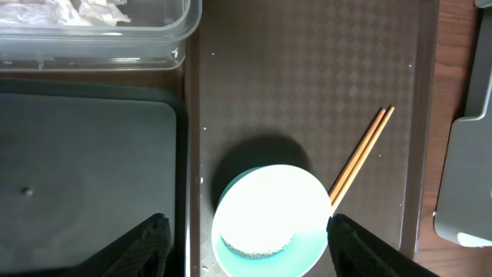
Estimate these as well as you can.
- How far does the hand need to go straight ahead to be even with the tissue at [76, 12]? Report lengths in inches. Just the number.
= 5.1
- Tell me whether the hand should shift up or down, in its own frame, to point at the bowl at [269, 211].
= down
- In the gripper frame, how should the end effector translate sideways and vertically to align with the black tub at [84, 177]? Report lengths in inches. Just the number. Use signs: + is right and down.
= (-5.8, 2.3)
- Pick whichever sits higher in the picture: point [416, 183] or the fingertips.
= Point [416, 183]
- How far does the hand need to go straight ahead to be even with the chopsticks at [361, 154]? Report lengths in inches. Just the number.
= 7.8
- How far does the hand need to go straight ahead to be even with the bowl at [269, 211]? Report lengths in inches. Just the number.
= 5.5
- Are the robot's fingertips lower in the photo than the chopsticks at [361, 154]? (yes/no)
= Yes
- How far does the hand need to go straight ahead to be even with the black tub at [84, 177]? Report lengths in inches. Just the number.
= 4.6
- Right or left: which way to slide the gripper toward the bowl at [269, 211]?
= right
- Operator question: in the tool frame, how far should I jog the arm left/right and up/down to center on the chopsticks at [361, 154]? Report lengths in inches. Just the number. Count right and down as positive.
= (5.5, 3.1)
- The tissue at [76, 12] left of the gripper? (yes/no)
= Yes
